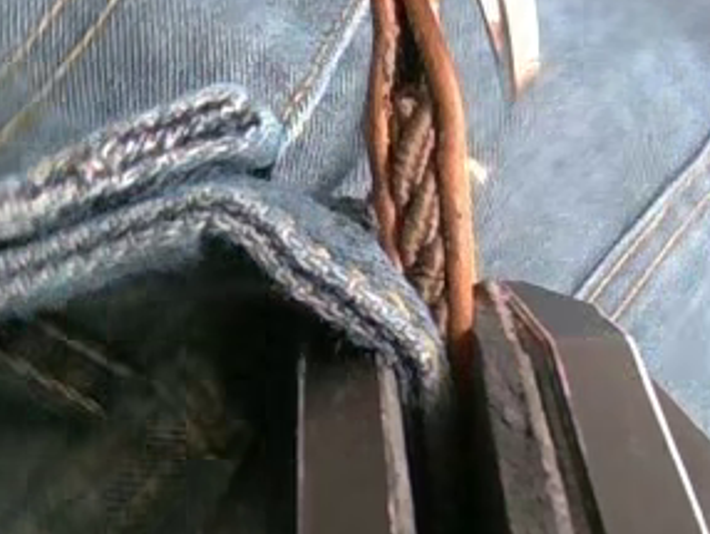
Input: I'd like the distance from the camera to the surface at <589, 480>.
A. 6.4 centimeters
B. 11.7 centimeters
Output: A.
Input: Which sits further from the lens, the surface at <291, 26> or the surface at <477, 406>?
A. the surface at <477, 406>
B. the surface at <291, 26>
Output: B.
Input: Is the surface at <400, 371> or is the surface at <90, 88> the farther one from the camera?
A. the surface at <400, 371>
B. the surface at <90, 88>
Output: B.
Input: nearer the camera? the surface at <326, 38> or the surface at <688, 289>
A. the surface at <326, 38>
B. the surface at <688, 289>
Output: A.
